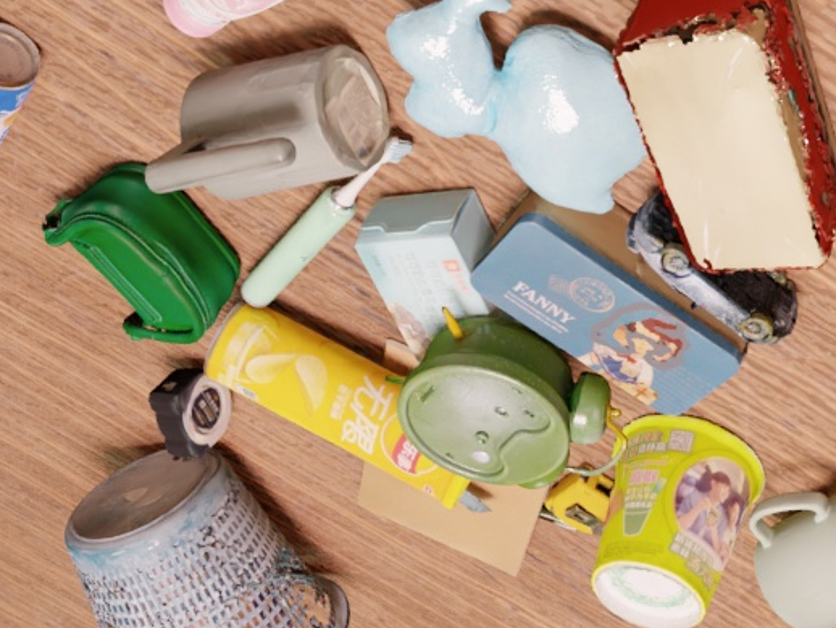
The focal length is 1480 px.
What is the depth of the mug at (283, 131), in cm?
90.0
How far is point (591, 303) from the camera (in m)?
0.908
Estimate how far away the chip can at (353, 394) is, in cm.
110.1
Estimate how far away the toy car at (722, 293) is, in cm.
89.9
